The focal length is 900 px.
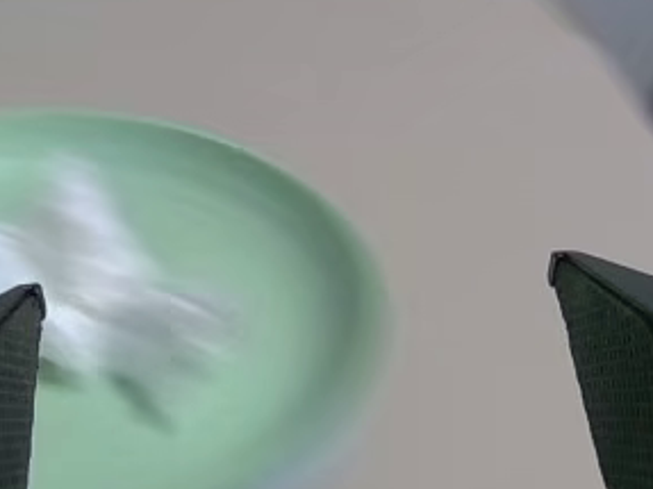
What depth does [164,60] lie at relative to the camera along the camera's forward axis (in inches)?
18.01

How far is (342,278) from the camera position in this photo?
29.7 centimetres

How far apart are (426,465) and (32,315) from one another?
0.176 meters

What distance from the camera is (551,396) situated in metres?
0.306

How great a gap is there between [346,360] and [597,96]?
1.025 feet

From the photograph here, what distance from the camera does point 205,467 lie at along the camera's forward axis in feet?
0.798

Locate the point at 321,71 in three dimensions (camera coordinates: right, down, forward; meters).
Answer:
(-0.003, -0.093, 0.484)

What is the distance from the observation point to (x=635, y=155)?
1.548 feet

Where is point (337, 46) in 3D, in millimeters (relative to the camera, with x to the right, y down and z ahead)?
(6, -113, 516)

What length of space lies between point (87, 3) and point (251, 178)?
229 mm

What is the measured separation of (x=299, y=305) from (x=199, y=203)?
60 mm

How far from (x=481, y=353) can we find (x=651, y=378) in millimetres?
218

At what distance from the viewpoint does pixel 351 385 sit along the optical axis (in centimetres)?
26.3

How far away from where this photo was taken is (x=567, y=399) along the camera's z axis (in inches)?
12.04

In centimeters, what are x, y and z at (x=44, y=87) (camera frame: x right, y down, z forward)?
(-13.3, -7.4, 40.9)

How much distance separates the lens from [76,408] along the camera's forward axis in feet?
0.822

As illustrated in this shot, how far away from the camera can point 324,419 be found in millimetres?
254

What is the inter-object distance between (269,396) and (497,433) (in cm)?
7.5
